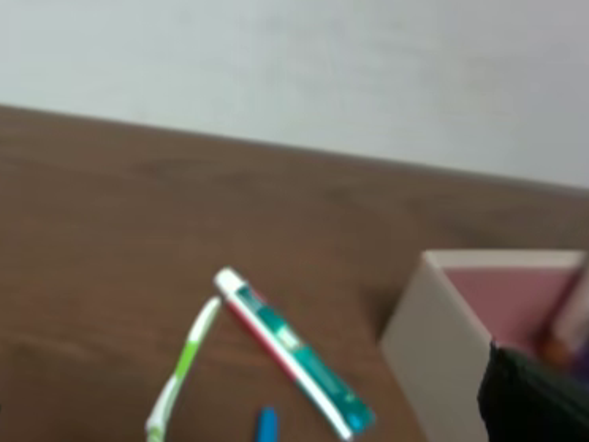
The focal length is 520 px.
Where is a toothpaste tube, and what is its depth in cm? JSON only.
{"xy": [341, 406], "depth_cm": 32.3}
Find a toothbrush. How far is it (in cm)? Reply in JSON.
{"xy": [157, 419], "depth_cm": 29.7}
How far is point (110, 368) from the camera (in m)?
0.330
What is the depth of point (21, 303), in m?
0.363
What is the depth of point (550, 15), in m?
0.565
